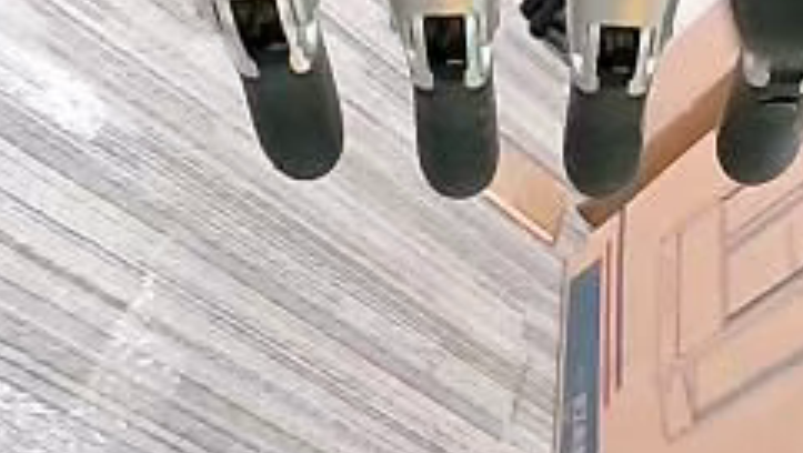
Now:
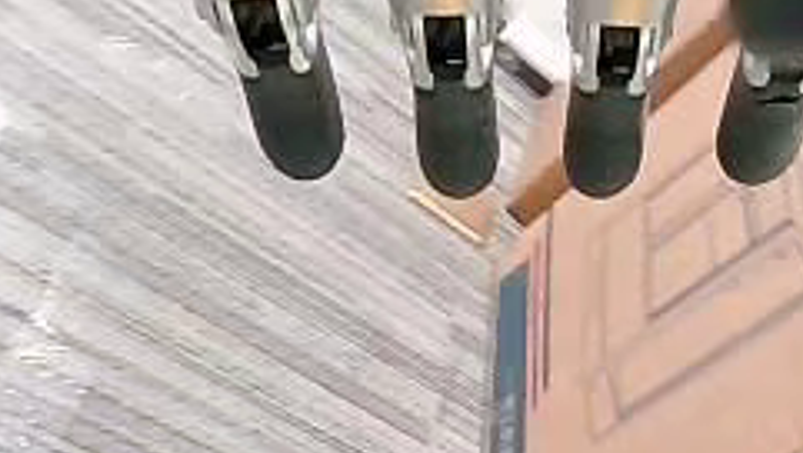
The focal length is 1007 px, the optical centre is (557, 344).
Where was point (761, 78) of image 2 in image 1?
on the gripper
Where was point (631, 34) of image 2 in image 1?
on the gripper
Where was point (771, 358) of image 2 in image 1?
out of view
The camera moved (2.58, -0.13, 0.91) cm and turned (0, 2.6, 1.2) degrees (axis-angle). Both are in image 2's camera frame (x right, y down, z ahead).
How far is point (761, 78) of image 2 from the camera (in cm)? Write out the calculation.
In image 1: it moves with the camera, so can't triangulate
Estimated depth ≈ 14.3 cm
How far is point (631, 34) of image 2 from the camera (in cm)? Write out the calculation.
In image 1: it moves with the camera, so can't triangulate
Estimated depth ≈ 14.9 cm
